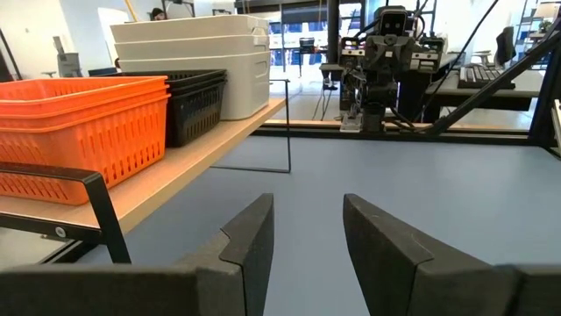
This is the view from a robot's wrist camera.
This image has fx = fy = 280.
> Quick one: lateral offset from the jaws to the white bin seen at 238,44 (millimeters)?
I'd say 66 millimetres left.
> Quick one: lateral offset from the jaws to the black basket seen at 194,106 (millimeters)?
I'd say 103 millimetres left.
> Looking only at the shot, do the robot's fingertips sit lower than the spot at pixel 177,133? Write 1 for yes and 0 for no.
1.
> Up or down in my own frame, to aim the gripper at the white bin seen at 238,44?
Move the gripper up.
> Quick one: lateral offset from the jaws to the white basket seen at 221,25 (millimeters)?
I'd say 85 millimetres left.
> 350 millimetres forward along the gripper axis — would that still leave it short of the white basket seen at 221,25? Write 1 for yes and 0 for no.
0
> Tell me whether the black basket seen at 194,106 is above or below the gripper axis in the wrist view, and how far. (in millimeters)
A correction of 7 millimetres up.
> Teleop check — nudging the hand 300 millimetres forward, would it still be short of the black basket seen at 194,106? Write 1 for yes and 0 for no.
0
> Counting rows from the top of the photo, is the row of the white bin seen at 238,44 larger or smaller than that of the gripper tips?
The row number is smaller for the white bin seen at 238,44.
